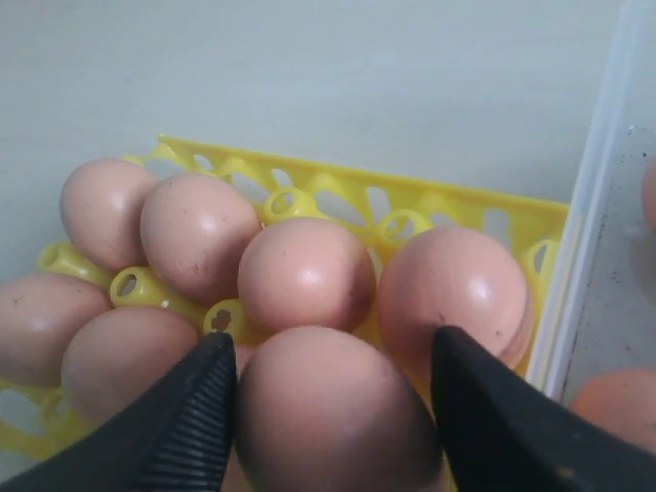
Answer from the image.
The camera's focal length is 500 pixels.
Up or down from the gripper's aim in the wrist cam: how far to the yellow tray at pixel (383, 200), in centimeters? up: 1.0
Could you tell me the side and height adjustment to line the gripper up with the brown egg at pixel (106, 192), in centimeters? left: 8.4, up: 1.8
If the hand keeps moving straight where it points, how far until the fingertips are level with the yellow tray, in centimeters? 9.9
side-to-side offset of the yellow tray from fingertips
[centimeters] right: 2.3
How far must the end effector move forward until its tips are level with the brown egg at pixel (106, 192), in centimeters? 8.6
